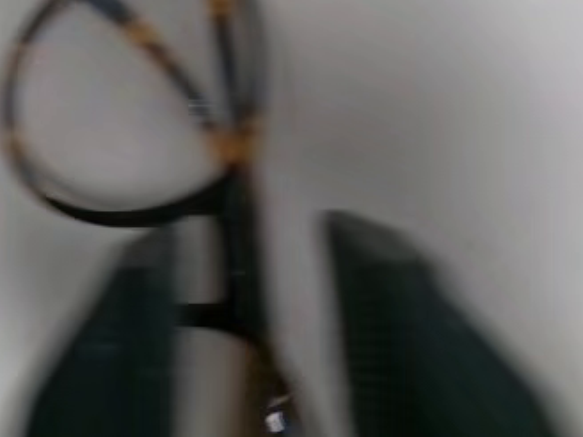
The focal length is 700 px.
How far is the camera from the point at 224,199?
4.72 inches

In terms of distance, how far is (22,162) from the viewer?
115 mm

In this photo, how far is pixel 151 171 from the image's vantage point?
11.9cm

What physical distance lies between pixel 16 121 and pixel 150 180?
1.01 inches

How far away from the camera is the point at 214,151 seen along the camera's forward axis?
123 mm

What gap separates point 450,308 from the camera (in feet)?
0.268

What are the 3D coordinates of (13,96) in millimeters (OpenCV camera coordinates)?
(-49, -21, 117)

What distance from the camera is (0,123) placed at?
11.5 cm

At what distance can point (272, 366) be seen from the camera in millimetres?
104

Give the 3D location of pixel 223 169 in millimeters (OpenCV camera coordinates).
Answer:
(-12, -9, 122)

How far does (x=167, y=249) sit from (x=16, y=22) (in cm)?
6.2

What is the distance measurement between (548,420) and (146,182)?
0.072 meters

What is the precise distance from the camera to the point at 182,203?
0.118 m

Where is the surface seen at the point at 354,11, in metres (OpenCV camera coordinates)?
(0.012, -0.040, 0.138)

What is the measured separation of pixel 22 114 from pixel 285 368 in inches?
2.43

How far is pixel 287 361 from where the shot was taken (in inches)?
4.12
